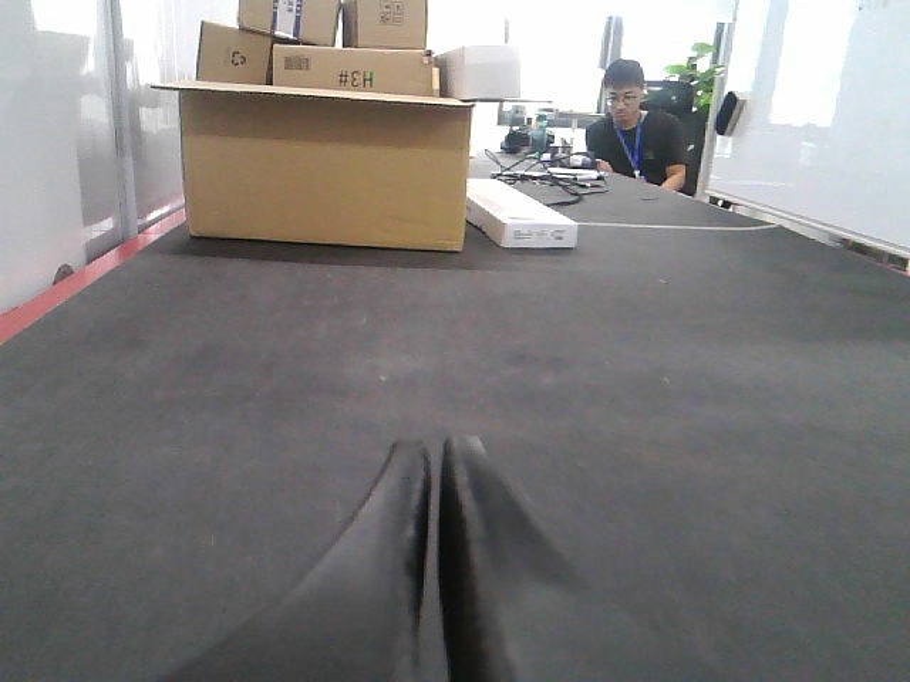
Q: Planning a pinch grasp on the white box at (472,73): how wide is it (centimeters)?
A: roughly 7.2 centimeters
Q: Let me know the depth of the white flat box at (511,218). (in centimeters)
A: roughly 127.1 centimeters
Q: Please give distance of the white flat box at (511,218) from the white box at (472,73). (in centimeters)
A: roughly 31.7 centimeters
